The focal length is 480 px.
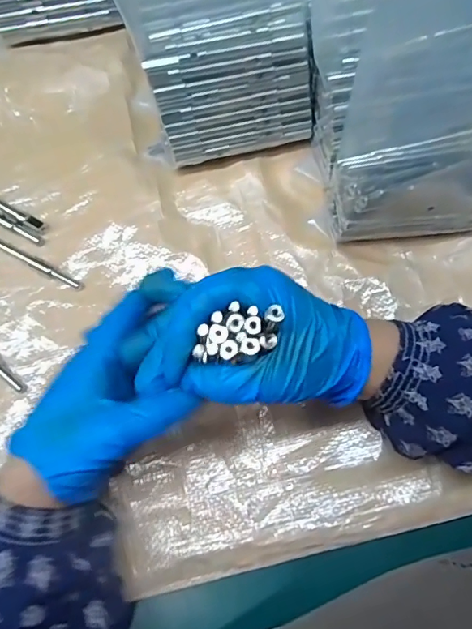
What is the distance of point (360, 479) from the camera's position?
1.064 ft

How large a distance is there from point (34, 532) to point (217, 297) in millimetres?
157

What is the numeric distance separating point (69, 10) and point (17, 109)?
10.2 centimetres

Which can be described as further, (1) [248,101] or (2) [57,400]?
(1) [248,101]

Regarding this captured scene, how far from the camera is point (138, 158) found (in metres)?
0.391

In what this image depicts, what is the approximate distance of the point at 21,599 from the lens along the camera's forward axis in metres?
0.245

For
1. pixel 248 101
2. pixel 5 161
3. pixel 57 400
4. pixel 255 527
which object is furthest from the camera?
pixel 5 161

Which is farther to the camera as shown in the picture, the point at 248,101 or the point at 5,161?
the point at 5,161

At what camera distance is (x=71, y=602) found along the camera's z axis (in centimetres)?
26.3

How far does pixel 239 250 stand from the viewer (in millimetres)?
374

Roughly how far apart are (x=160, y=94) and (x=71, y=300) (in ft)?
0.539

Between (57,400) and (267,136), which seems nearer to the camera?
(57,400)

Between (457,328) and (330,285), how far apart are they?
0.325 feet

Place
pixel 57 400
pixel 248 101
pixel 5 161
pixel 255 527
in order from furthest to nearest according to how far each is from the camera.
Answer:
pixel 5 161, pixel 248 101, pixel 255 527, pixel 57 400

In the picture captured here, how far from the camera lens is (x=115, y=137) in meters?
0.394

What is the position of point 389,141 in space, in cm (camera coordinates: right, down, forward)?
(11.4, -12.9, 34.9)

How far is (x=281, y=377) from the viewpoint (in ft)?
0.822

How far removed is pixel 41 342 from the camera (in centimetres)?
35.5

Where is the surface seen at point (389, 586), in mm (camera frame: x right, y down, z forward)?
(86, 151, 274)

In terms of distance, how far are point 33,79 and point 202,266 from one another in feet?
0.750

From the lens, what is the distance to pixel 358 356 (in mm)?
267

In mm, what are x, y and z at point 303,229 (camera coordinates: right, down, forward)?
(53, -67, 371)

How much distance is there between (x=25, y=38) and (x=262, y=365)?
0.378 metres
